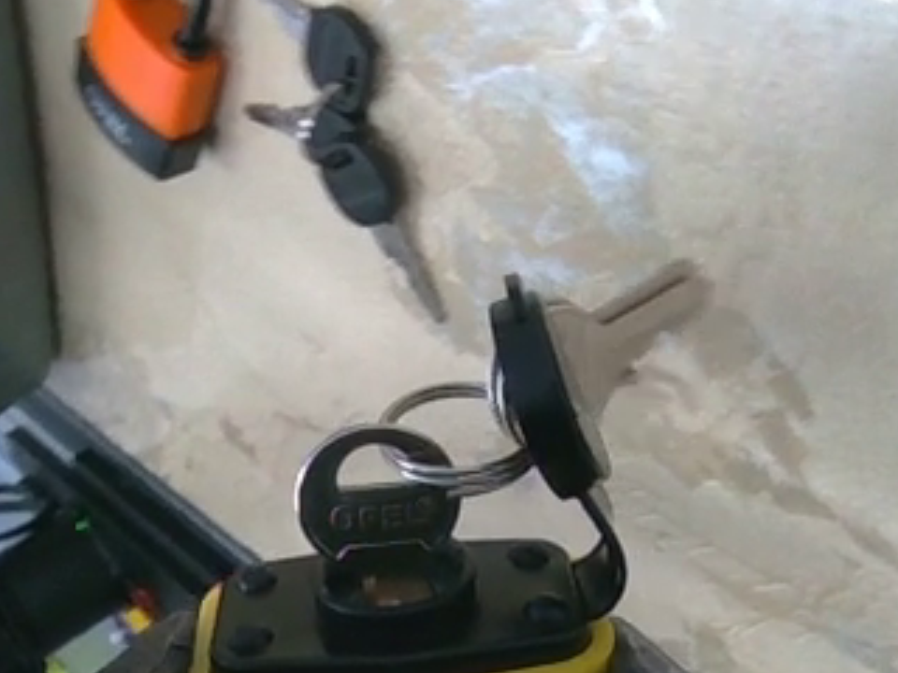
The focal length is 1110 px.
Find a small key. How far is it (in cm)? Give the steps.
Position in the image: (363, 178)
Endpoints: (343, 140), (432, 318)
Apparent span = sqrt((432 - 343)**2 + (318 - 140)**2) = 199 px
Actual span ~ 5.1 cm
Distance from the camera = focal length * actual span / apparent span = 1110 * 5.1 / 199 = 28.4 cm
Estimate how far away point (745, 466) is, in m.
0.241
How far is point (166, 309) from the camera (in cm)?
42.1
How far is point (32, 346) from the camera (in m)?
0.502
